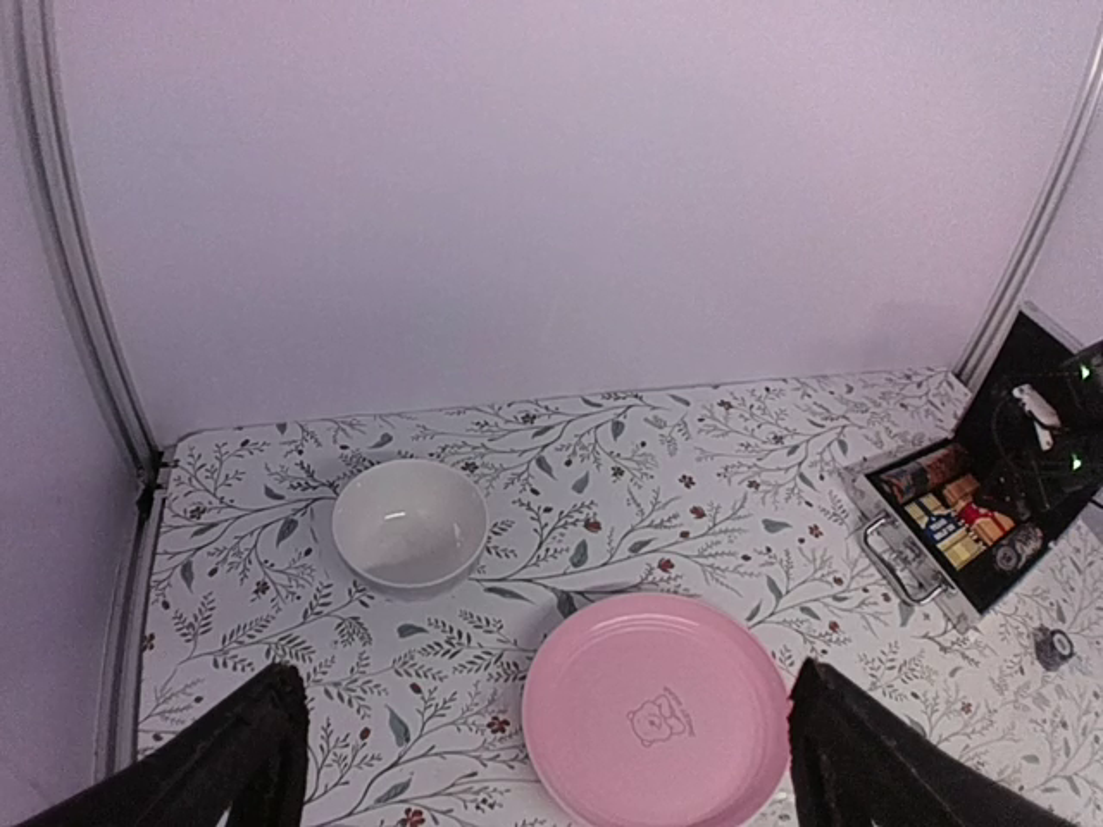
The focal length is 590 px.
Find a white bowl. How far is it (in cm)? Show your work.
Pixel: (411, 524)
Opposite edges: (333, 528), (486, 528)
Size in pixels = 486 - 333 = 153 px
Physical size ≈ 11.4 cm
Depth = focal length * physical size / size in pixels = 590 * 11.4 / 153 = 44.0 cm
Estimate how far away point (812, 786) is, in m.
0.08
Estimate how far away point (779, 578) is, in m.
0.49
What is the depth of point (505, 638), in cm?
41.7
